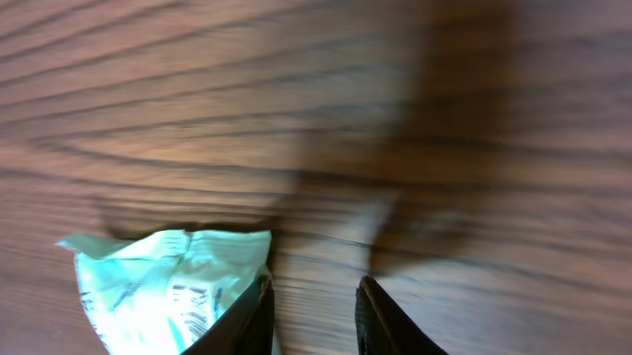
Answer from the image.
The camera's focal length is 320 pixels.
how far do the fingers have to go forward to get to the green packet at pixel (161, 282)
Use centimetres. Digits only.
1.0

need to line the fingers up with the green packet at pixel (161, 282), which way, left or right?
left

